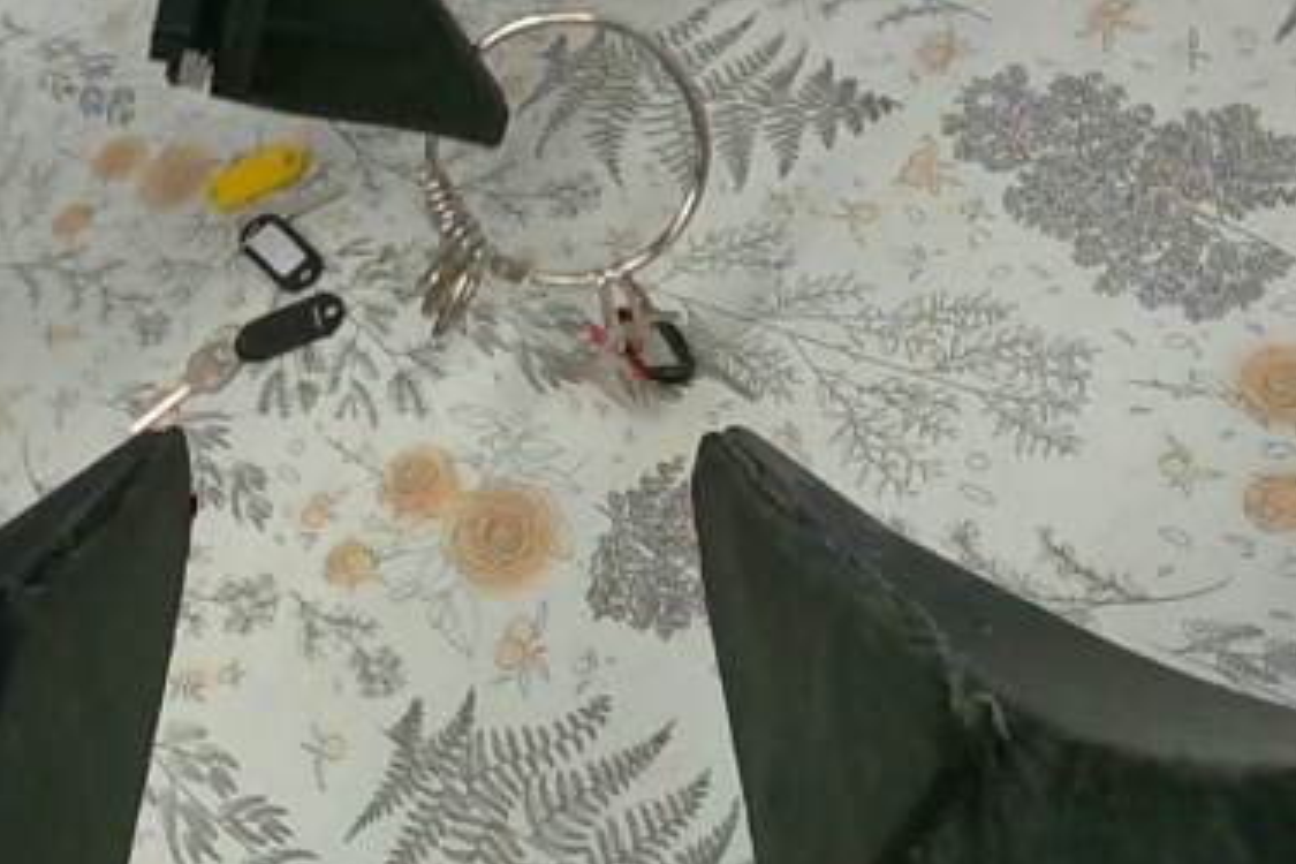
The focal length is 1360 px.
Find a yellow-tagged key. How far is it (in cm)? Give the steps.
Location: (274, 167)
Edges: (209, 200), (302, 153)
Apparent size = √((302 − 209)² + (200 − 153)²) = 104 px
Real size ≈ 4.7 cm
Distance = focal length × real size / apparent size = 1360 × 4.7 / 104 = 61.5 cm
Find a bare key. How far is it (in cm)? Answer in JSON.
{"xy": [212, 371], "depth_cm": 55.5}
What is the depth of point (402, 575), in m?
0.472
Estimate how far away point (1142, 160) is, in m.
0.464
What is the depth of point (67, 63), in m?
0.714
